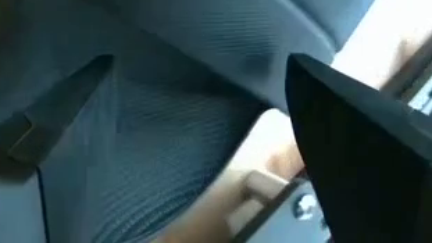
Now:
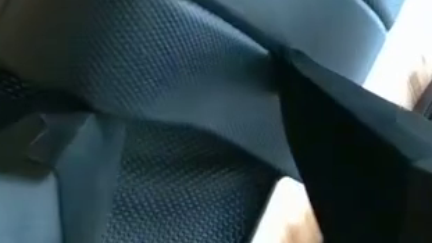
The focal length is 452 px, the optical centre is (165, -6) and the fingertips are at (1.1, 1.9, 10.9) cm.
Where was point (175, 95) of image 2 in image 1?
[186, 24]
